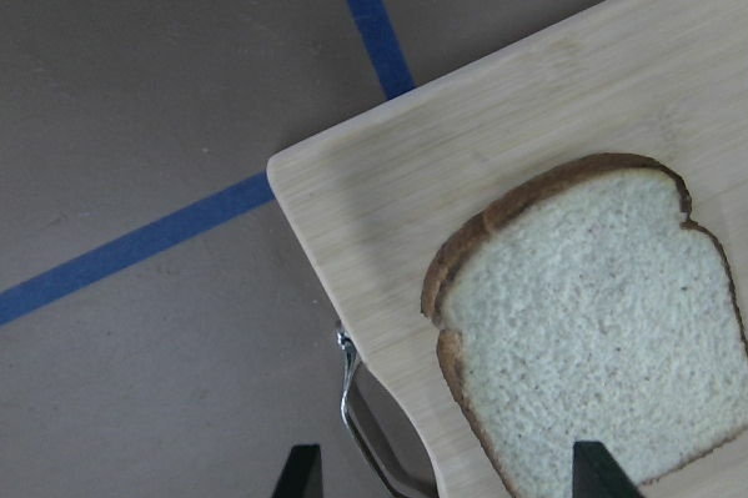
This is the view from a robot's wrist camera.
Prompt: What's the planar correction from the current tool axis to the bread located at [581, 306] in mm?
Response: Just 48 mm right and 38 mm up.

Prompt: How much further along its pointing direction must the tool tip go to reach the level of the bread located at [581, 306] in mm?
Response: 40 mm along the approach axis.

